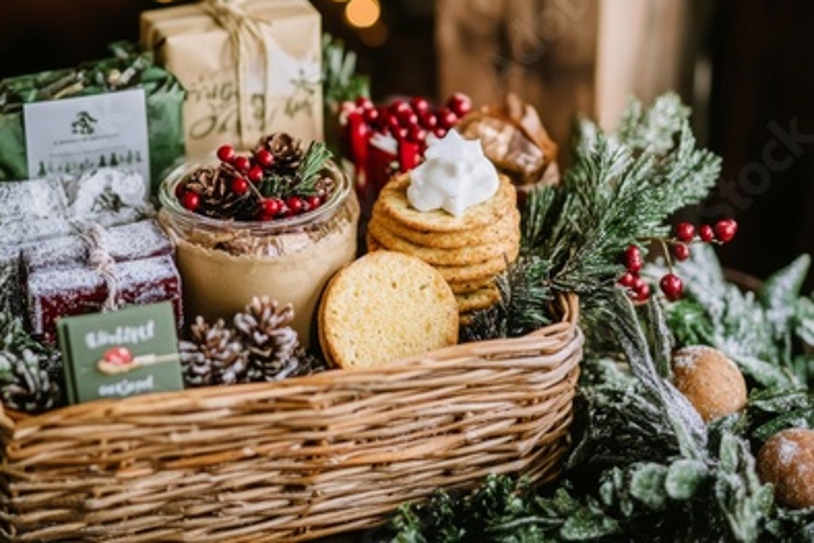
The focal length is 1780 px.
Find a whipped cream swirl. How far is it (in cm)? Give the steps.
Position in the image: (453, 176)
Edge pixels: (408, 197), (488, 160)
Size in pixels = √((488 - 408)² + (197 - 160)²) = 88 px
Physical size ≈ 4.2 cm
Distance from the camera = focal length × physical size / size in pixels = 1780 × 4.2 / 88 = 85.0 cm
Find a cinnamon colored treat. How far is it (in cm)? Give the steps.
Position in the image: (96, 292)
Edge pixels: (27, 304), (178, 277)
Size in pixels = √((178 - 27)² + (304 - 277)²) = 153 px
Physical size ≈ 6.9 cm
Distance from the camera = focal length × physical size / size in pixels = 1780 × 6.9 / 153 = 80.3 cm
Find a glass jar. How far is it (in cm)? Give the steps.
Position in the image: (261, 254)
Edge pixels: (176, 257), (356, 248)
Size in pixels = √((356 - 176)² + (257 - 248)²) = 180 px
Physical size ≈ 8.3 cm
Distance from the camera = focal length × physical size / size in pixels = 1780 × 8.3 / 180 = 82.1 cm
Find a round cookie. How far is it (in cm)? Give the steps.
Position in the image: (445, 252)
Edge pixels: (368, 232), (515, 248)
Size in pixels = √((515 - 368)² + (248 - 232)²) = 148 px
Physical size ≈ 6.9 cm
Distance from the camera = focal length × physical size / size in pixels = 1780 × 6.9 / 148 = 83.0 cm
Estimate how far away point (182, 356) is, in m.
0.783
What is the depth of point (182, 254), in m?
0.834
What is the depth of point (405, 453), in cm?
79.5
